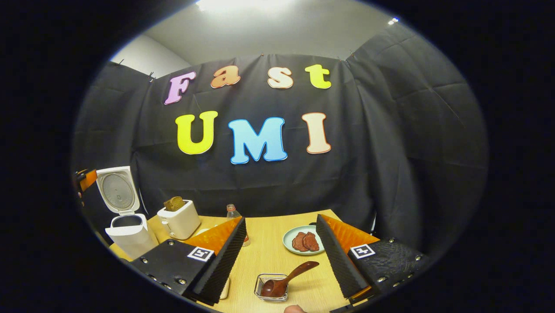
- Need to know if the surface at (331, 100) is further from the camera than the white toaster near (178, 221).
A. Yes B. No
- A
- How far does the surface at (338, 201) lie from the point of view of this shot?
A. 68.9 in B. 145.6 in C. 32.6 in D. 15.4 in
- C
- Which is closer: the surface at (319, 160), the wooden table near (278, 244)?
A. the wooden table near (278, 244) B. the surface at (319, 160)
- A
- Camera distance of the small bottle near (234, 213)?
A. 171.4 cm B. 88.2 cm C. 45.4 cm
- C
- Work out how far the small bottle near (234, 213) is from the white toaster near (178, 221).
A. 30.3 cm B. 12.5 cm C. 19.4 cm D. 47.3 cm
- A
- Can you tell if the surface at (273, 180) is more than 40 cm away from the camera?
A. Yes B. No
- A
